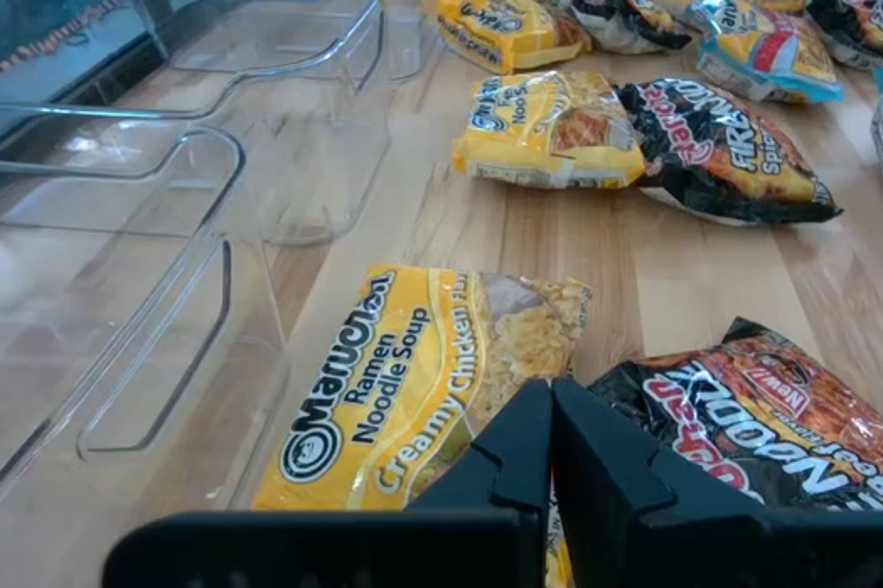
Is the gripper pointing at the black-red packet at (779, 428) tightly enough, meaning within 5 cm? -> no
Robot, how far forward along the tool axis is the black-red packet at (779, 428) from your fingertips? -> around 7.4 cm
